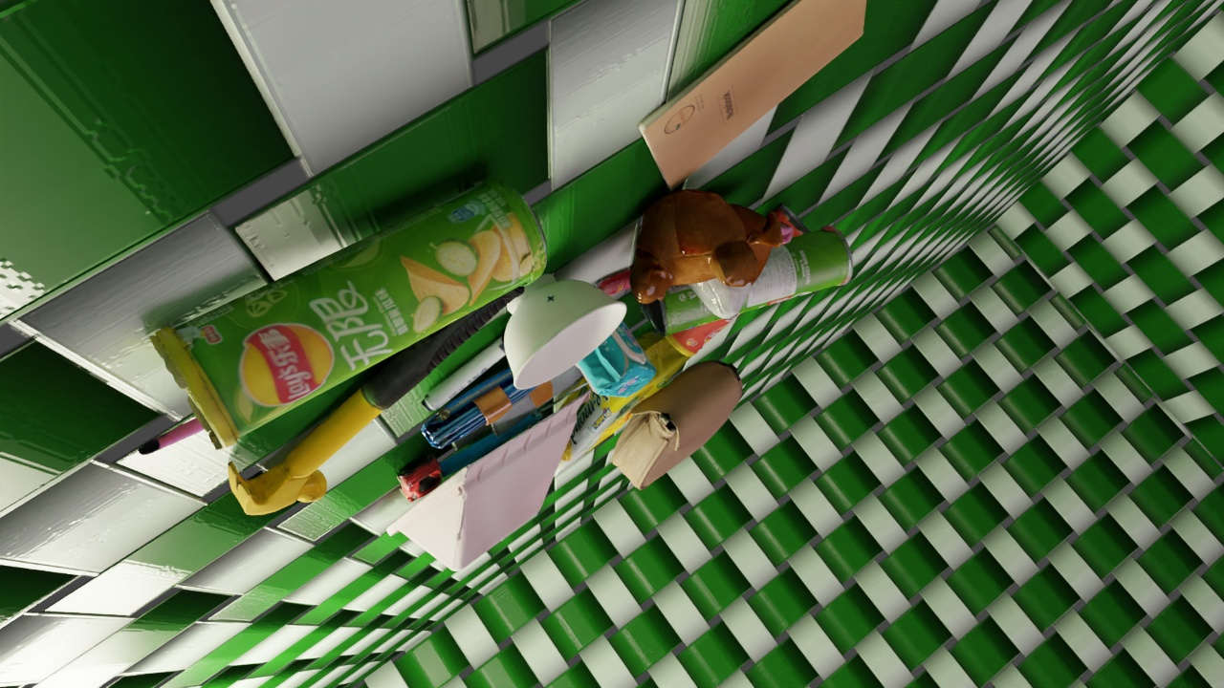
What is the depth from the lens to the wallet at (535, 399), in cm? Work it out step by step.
Edge pixels: (491, 426), (581, 373)
Real size across the view ≈ 11.8 cm
Apparent size = √((581 − 491)² + (426 − 373)²) = 104 px
Focal length ≈ 880 px
Depth = focal length × real size / apparent size = 880 × 11.8 / 104 = 99.8 cm
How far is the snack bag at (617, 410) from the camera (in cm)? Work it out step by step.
Edge pixels: (561, 464), (681, 347)
Real size across the view ≈ 22.9 cm
Apparent size = √((681 − 561)² + (464 − 347)²) = 168 px
Depth = focal length × real size / apparent size = 880 × 22.9 / 168 = 120.0 cm
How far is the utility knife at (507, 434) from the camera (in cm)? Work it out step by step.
Edge pixels: (440, 473), (600, 399)
Real size across the view ≈ 21.4 cm
Apparent size = √((600 − 440)² + (473 − 399)²) = 176 px
Depth = focal length × real size / apparent size = 880 × 21.4 / 176 = 107.0 cm
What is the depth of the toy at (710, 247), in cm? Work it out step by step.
Edge pixels: (635, 250), (791, 224)
Real size across the view ≈ 15.0 cm
Apparent size = √((791 − 635)² + (250 − 224)²) = 158 px
Depth = focal length × real size / apparent size = 880 × 15.0 / 158 = 83.5 cm
